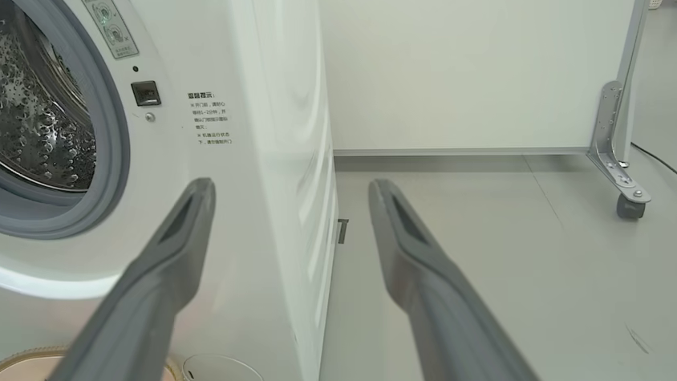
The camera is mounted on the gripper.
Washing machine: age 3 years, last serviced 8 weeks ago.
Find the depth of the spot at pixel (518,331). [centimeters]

59.6 centimeters

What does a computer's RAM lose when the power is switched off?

The data stored in it

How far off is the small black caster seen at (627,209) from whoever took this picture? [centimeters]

77.0 centimeters

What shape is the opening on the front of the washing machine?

Round

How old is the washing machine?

The washing machine is 3 years old.

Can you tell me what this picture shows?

Two grey gripper fingers reach into view in front of a white front-loading washing machine, with a white panel on a wheeled metal stand to the right.

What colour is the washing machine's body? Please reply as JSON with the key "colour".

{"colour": "white"}

